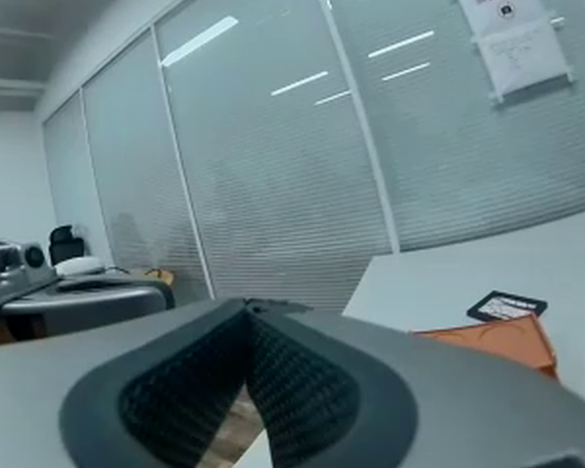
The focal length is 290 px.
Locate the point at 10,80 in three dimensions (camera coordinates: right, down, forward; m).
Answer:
(-2.727, -1.332, 1.802)

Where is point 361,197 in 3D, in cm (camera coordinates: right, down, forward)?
(30.0, -14.8, 127.7)

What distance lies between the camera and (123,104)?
173.6 cm

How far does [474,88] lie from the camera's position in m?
0.974

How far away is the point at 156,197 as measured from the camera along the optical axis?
1806 mm

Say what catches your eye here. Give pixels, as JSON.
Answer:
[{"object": "orange box", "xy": [504, 342]}]

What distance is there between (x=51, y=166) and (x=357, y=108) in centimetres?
312.5

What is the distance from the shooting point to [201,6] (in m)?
1.285

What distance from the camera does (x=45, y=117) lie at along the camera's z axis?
2.303 m

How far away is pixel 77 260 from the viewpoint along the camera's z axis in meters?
1.370

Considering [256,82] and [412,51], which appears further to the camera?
[256,82]

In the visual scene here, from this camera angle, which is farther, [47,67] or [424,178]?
[47,67]

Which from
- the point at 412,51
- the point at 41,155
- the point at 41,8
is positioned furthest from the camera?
the point at 41,155

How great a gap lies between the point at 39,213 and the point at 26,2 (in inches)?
88.81

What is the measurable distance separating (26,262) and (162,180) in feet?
5.621

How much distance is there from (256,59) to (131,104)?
1.045m

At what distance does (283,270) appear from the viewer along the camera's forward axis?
1.550 m

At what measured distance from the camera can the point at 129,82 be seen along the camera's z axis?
1.659 metres
